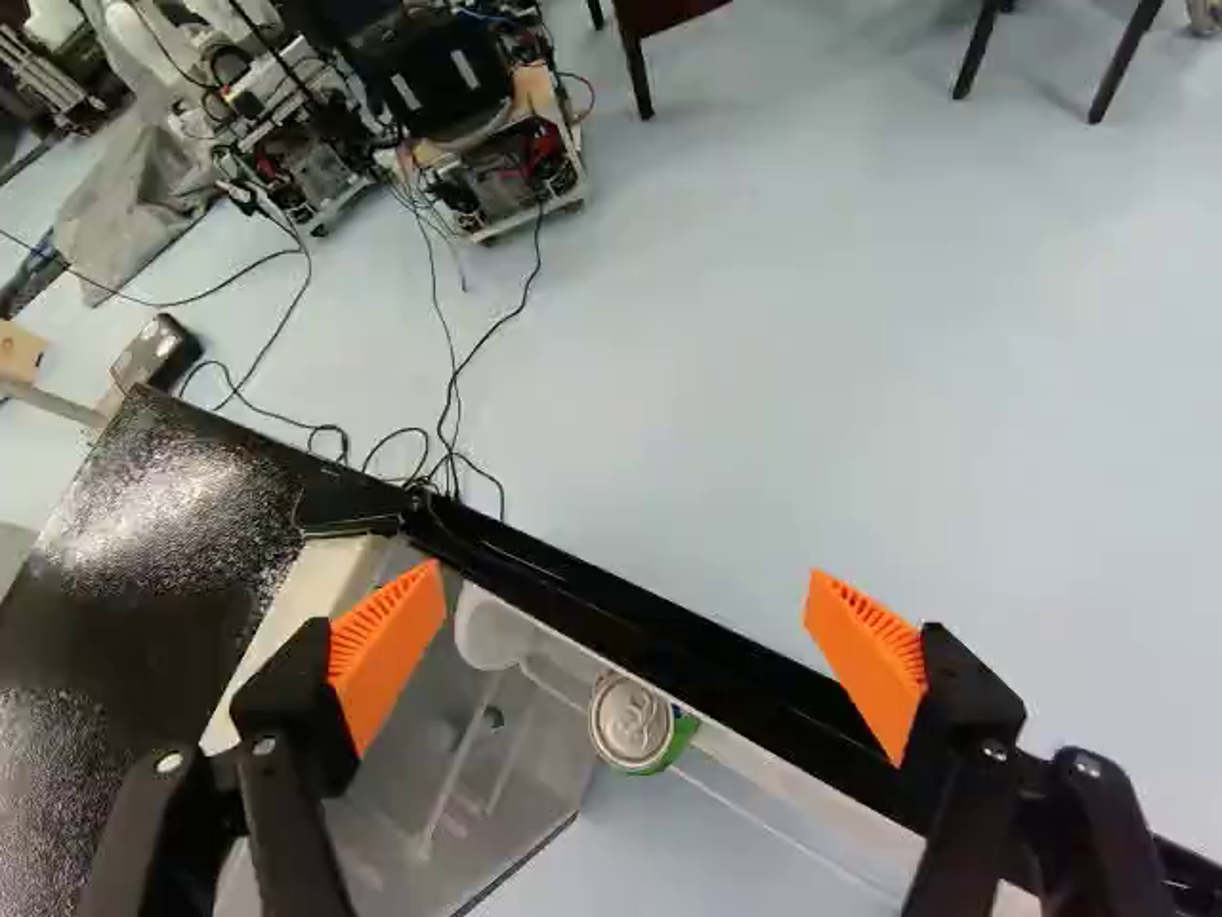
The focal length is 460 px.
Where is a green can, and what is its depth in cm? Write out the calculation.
Position in the image: (632, 721)
Endpoints: (589, 703), (677, 754)
Size in the image = sqrt((677 - 589)^2 + (754 - 703)^2) = 102 px
Physical size: about 5.9 cm
Distance = focal length * physical size / size in the image = 460 * 5.9 / 102 = 26.6 cm
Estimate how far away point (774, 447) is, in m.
1.079
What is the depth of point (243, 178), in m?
1.667
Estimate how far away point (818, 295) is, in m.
1.189
